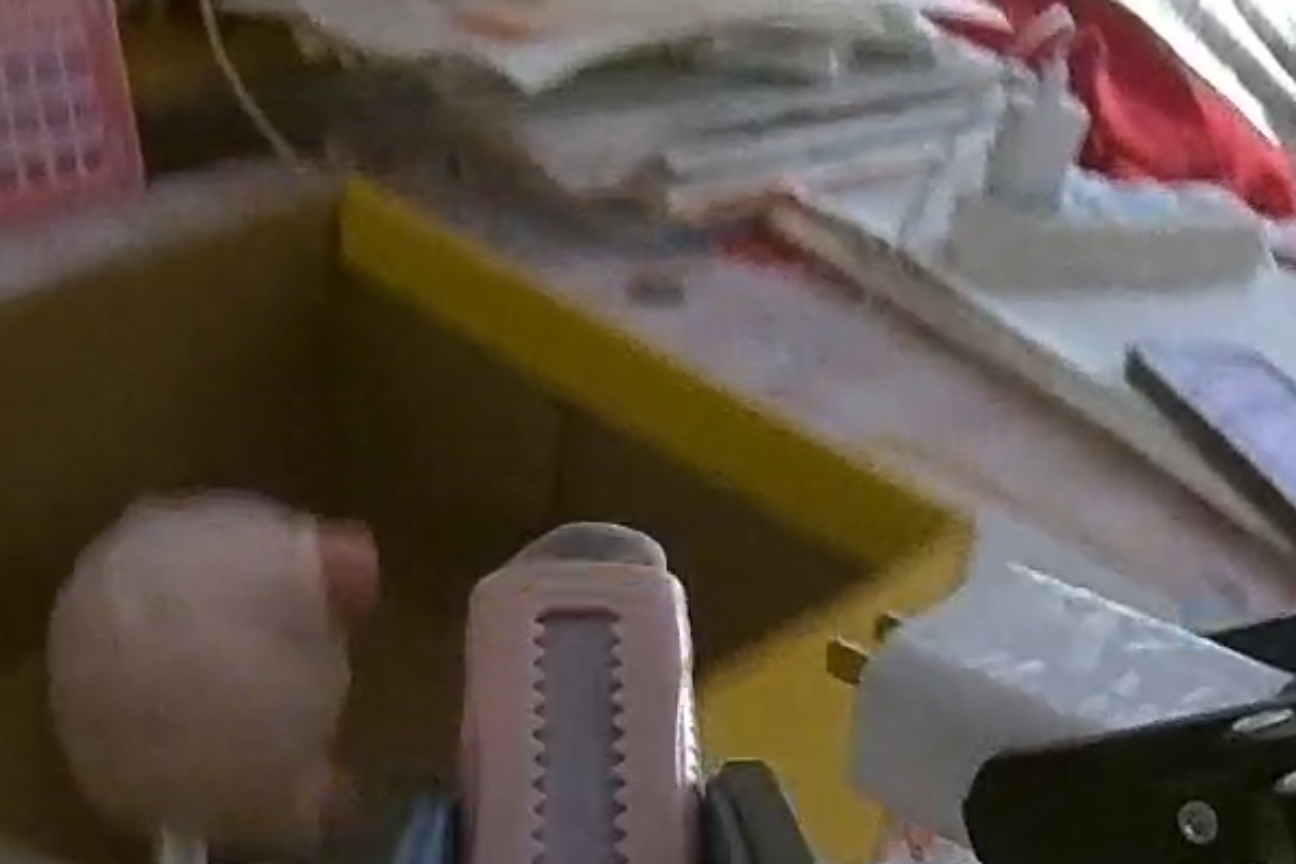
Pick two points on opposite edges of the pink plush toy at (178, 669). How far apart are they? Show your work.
True span ~ 6.9 cm
Opposite edges: (47, 652), (349, 693)
Span in pixels = sqrt((349 - 47)**2 + (693 - 652)**2) = 305 px
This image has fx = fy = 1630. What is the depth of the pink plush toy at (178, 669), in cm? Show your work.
Depth = focal length * true span / span in pixels = 1630 * 6.9 / 305 = 36.9 cm
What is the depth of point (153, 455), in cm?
43.4
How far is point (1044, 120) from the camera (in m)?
0.71
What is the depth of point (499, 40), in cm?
67.7
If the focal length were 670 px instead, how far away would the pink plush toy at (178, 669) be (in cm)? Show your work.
Depth = focal length * true span / span in pixels = 670 * 6.9 / 305 = 15.2 cm
